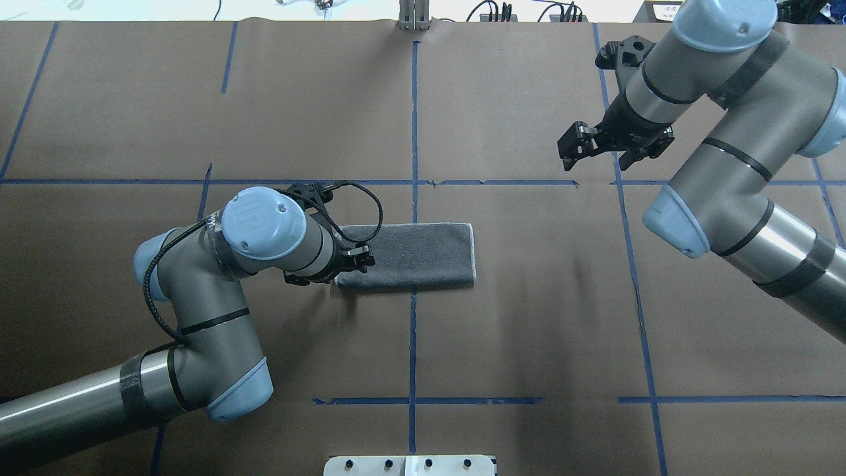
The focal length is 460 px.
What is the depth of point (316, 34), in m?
1.025
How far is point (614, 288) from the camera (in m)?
0.825
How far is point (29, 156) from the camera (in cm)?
90.2
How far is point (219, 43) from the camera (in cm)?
101.6
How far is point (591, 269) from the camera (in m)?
0.842
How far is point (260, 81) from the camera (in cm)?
97.8
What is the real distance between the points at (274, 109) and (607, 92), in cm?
69.6
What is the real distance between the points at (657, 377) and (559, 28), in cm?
75.4
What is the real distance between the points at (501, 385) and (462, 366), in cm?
7.0
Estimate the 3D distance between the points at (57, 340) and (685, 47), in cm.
100.9
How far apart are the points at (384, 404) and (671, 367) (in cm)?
48.4
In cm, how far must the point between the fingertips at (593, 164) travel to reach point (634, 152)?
7.7
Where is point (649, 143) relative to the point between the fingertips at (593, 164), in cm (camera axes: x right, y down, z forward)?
2.6, -0.8, -12.8
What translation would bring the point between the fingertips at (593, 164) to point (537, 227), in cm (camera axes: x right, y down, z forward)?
-5.5, 9.6, 13.6
